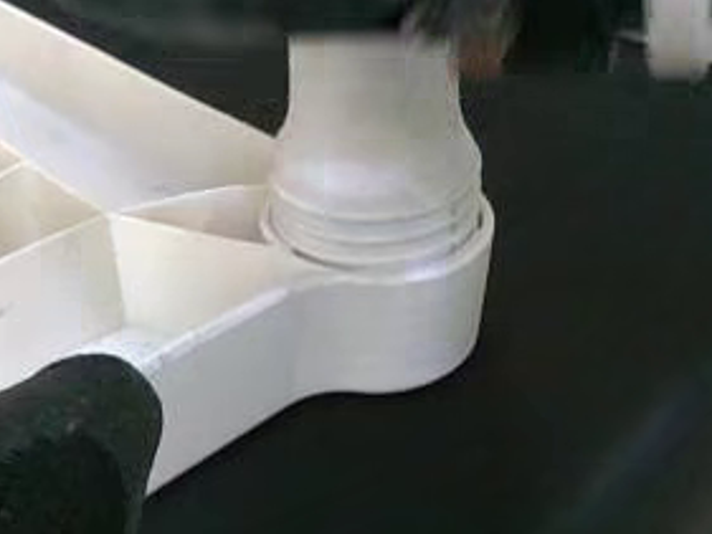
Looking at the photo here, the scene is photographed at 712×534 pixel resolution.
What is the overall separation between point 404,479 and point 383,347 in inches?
1.42

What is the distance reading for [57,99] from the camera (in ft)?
1.20

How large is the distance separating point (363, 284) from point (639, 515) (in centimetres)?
9.4

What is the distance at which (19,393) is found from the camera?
0.276ft

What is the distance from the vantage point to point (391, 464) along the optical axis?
25.6cm

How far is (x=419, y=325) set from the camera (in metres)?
0.27

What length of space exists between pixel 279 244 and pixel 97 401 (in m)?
0.18

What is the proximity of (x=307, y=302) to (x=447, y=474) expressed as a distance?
55 mm

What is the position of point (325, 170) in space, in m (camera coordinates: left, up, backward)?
(0.007, 0.024, -0.254)

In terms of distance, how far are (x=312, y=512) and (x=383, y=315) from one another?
53 millimetres

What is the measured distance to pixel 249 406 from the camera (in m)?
0.26

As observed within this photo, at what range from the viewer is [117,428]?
0.289ft

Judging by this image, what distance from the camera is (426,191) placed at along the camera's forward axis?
0.844 feet

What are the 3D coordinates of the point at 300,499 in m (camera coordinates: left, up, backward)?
(0.013, -0.056, -0.246)

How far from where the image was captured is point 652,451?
0.27 meters

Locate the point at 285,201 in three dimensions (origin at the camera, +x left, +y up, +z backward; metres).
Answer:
(0.018, 0.017, -0.264)

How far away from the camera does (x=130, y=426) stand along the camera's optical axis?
9.0 cm

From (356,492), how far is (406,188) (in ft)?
0.25
